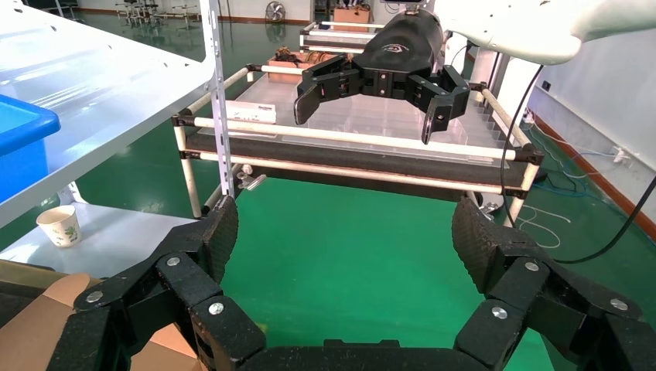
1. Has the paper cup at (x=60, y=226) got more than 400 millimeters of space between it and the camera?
Yes
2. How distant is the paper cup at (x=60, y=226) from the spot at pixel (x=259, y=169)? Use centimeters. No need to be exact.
My estimate is 53 centimeters.
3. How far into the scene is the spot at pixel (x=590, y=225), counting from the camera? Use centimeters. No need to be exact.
Looks like 194 centimeters.
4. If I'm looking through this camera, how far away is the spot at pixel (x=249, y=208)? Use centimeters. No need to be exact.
Estimated at 75 centimeters.
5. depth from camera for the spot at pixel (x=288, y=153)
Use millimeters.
1034 millimeters from the camera.
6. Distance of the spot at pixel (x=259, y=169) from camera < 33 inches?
No
